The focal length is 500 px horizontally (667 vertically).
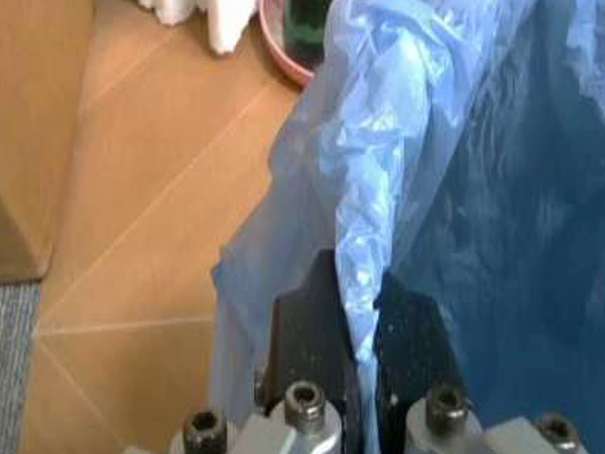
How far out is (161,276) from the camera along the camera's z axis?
48.7 cm

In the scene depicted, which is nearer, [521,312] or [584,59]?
[584,59]

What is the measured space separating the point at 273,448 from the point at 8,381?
44.3 cm

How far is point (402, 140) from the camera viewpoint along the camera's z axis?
0.123m

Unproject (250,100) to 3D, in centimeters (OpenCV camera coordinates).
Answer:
(-6.2, -11.1, 60.4)

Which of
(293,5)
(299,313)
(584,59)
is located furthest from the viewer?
(293,5)

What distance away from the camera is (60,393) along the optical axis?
427mm

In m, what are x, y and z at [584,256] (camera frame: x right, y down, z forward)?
(0.114, 0.009, 0.200)

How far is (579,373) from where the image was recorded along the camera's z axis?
22.1 cm

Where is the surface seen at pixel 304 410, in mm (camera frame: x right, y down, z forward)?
(0, 24, 86)

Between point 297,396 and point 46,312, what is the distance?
441 mm

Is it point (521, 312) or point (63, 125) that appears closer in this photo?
point (521, 312)

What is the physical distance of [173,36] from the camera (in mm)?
643

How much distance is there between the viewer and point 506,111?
0.179 m

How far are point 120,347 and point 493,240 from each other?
35.6cm

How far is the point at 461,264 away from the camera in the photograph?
0.213m

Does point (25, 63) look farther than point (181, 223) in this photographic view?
No

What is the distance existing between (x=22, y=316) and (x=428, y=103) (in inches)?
17.62

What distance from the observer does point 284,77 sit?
625 mm

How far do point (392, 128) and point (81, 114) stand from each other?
0.532m

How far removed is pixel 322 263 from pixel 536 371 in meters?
0.155

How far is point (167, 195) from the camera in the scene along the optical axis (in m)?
0.531

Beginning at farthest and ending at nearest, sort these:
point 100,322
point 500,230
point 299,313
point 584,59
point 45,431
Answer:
point 100,322, point 45,431, point 500,230, point 584,59, point 299,313
